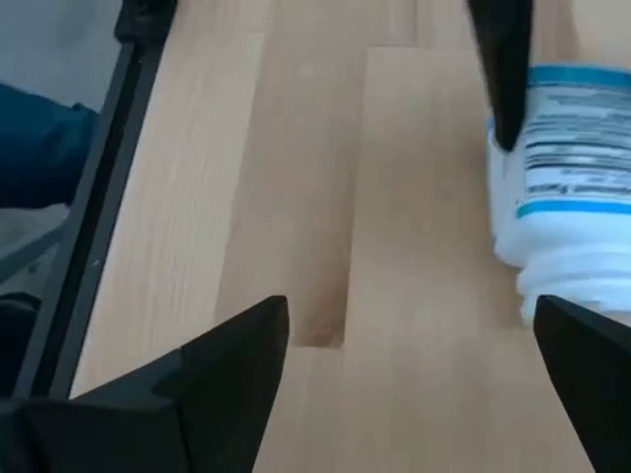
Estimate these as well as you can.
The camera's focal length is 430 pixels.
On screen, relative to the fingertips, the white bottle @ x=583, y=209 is higher.
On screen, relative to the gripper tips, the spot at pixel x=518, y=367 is lower.
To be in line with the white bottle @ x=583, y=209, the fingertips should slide 5cm to the right.
